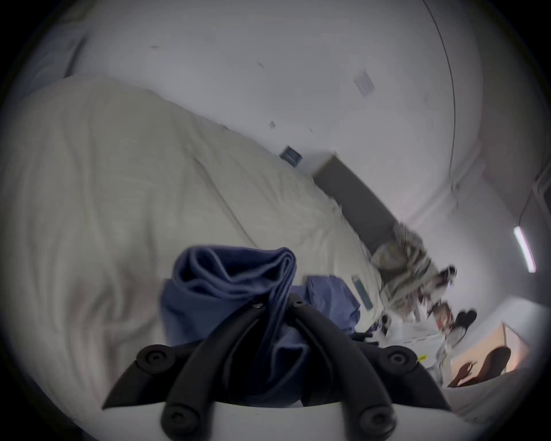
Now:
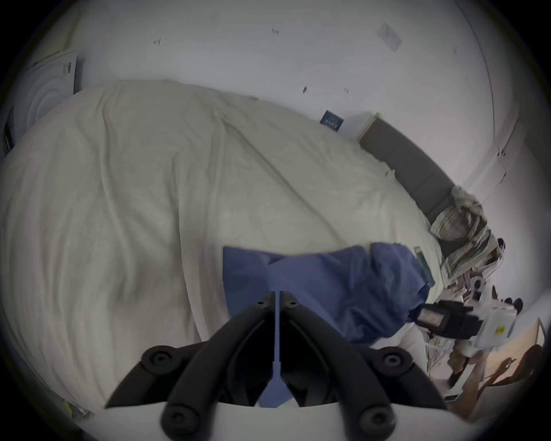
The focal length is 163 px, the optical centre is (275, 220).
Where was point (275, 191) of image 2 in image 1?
[229, 232]
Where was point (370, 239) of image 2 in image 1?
[306, 272]
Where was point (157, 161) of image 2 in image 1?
[136, 196]
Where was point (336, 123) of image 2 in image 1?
[295, 159]
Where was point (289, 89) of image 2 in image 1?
[257, 122]
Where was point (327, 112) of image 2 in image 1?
[288, 147]
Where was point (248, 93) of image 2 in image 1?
[220, 120]
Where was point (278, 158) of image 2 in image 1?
[235, 199]
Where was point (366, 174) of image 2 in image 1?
[313, 212]
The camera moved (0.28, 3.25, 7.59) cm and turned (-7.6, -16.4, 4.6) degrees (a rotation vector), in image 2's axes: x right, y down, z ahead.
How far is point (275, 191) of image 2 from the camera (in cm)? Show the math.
Same point in image 1: (229, 232)
Lens distortion: small
With the camera's turn undone = (229, 232) rotated by (7.6, 16.4, -4.6) degrees = (277, 212)
Shift in y = 212 - 191 = 21 px
Pixels from centre = 212 - 220 = -8 px
Depth = (focal length · move down - pixels from centre · move ahead) / shift = (163 · 3.25 - (-8) · 7.59) / 21 = (529.75 - (-60.72)) / 21 = 590.47 / 21 = 28.1 cm
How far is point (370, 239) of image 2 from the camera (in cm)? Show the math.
Same point in image 1: (306, 272)
Lens distortion: too large to triangulate
Depth by eye ≈ 33.3 cm
